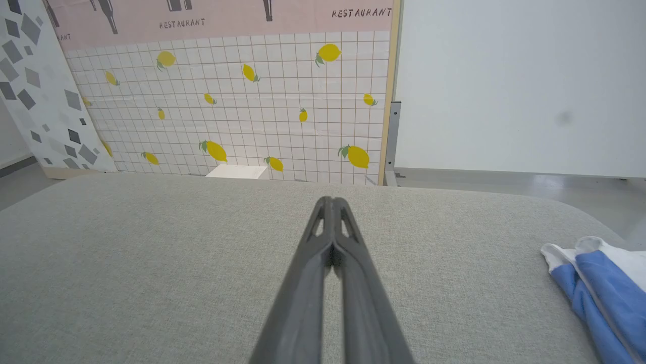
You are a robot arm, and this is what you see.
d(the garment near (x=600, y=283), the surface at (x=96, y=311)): 49 cm
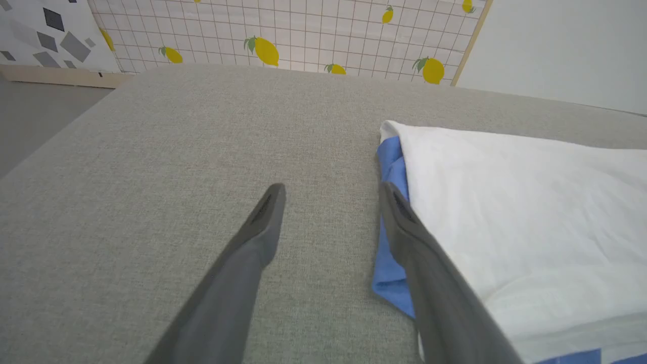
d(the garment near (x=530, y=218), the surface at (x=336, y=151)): 18 cm
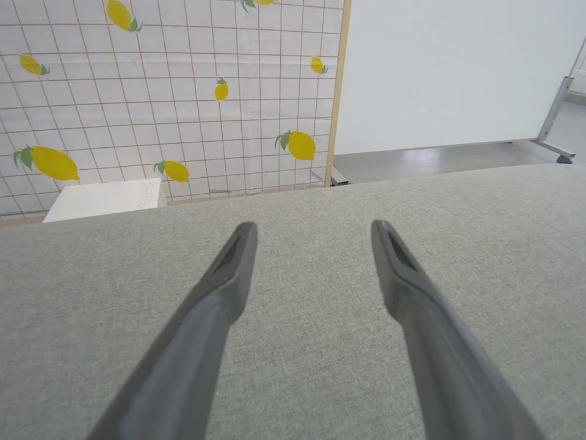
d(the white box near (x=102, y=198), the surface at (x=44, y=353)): 62 cm
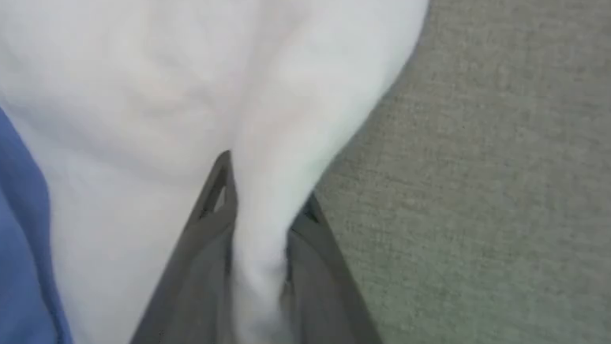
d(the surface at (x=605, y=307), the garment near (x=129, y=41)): 13 cm
